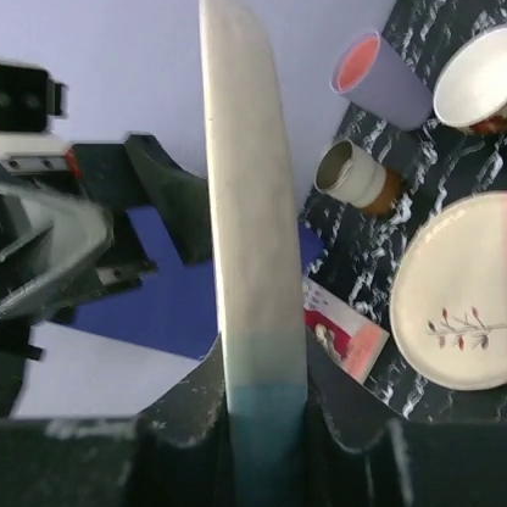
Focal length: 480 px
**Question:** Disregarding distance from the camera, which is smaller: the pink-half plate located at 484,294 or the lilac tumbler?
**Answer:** lilac tumbler

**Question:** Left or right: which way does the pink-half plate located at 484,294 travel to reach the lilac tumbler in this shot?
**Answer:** left

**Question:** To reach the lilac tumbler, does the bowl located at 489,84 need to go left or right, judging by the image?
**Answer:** left

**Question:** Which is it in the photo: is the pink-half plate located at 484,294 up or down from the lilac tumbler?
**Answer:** down

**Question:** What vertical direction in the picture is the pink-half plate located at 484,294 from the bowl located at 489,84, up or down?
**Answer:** down

